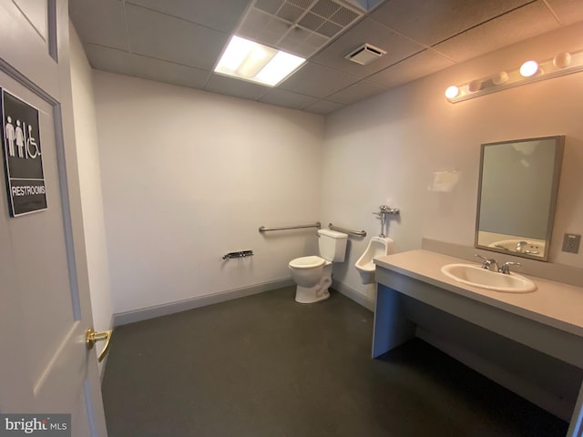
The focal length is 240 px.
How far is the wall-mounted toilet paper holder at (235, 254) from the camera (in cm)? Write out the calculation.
Edge pixels: (222, 257), (253, 253)
True size: about 37.1 cm
Apparent size = sqrt((253 - 222)^2 + (257 - 253)^2) = 31 px
Depth = focal length * true size / apparent size = 240 * 37.1 / 31 = 287.2 cm
